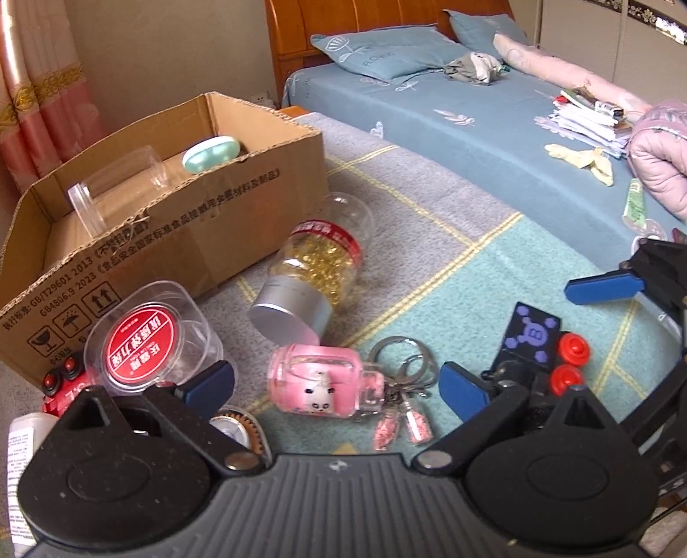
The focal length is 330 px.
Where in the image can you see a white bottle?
(20,454)

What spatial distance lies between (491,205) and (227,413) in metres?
0.255

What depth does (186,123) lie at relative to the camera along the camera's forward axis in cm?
33.0

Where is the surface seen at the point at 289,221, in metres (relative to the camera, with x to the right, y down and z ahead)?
(-0.036, -0.038, 0.213)

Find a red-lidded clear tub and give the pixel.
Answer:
[144, 338]

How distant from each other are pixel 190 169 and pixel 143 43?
1075 millimetres

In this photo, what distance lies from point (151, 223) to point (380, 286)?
0.140 m

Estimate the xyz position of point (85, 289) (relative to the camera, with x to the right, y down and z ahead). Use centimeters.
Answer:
(-13.9, 0.5, 13.7)

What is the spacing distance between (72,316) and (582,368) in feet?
0.980

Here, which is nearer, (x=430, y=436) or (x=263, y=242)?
(x=430, y=436)

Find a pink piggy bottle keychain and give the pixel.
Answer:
(318, 388)

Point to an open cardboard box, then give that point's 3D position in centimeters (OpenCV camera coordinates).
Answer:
[174,212], at (-8.8, -3.6, 15.4)

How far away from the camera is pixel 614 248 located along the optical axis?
412mm

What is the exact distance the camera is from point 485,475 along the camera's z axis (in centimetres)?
5.0

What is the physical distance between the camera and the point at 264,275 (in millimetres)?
216

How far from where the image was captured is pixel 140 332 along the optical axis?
0.463ft

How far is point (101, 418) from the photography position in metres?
0.070

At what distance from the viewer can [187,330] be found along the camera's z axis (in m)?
0.143

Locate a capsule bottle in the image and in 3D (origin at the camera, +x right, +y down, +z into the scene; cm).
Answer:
[314,271], at (-1.4, -0.4, 16.5)

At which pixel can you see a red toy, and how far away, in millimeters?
(62, 382), 133 millimeters

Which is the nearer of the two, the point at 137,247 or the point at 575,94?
the point at 137,247

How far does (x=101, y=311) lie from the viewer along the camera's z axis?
0.494 feet

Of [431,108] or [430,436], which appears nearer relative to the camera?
[430,436]
